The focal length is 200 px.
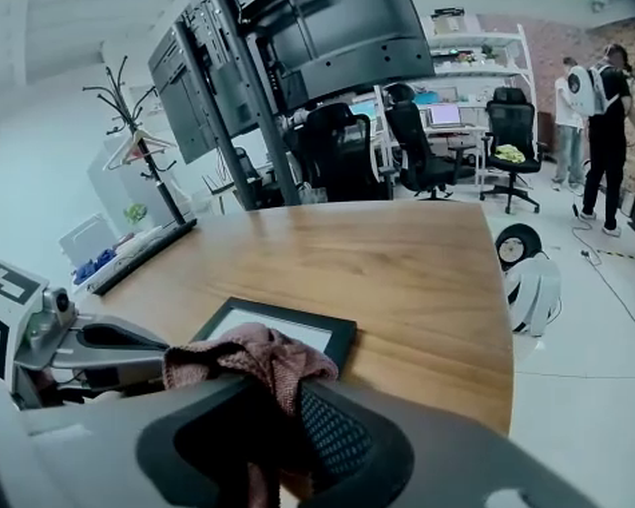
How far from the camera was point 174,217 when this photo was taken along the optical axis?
1.00m

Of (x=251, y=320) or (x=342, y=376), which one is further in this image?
(x=251, y=320)

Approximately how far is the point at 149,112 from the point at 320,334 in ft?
9.18

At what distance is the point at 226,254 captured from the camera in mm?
368

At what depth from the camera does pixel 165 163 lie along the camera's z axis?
3.748ft

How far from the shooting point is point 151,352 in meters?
0.12

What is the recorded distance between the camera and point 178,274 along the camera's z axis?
35.0 cm

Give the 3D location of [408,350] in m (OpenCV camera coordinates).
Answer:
(0.071, 0.071, 0.140)

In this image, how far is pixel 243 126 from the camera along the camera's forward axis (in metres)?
0.66

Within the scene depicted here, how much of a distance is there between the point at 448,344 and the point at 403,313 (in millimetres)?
46

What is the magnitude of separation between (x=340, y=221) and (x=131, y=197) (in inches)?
66.13

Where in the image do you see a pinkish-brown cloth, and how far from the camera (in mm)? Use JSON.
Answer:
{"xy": [250, 357], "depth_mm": 90}

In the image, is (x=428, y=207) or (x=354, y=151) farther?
(x=354, y=151)

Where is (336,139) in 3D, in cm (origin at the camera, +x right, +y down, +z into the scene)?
(16.9, -90.8, 153.6)

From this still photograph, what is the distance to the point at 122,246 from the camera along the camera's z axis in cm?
77.4

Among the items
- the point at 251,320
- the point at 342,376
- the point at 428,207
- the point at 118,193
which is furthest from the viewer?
the point at 118,193

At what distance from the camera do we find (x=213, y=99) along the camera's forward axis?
561 millimetres

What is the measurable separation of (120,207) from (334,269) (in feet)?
6.47
